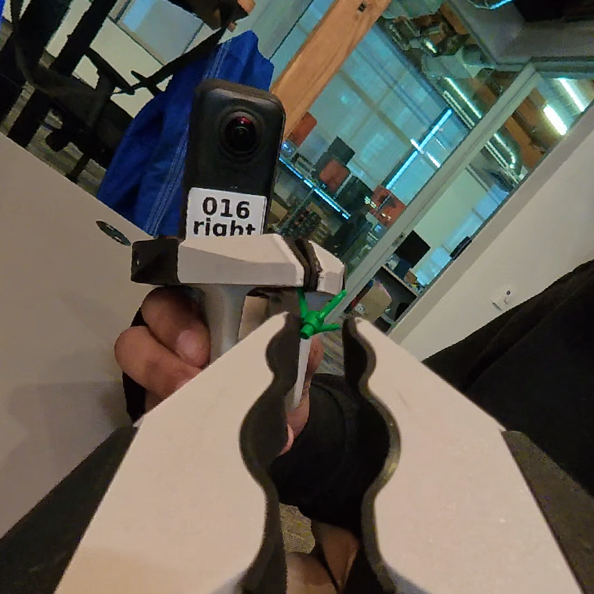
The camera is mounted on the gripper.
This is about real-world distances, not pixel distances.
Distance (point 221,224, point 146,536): 9.3 in.
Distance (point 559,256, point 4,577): 136.1 in.
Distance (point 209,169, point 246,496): 9.1 in.
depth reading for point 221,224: 11.7 in.
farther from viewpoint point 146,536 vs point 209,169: Point 209,169.
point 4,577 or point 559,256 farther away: Point 559,256.
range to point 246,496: 3.1 in.
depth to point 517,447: 3.4 in.
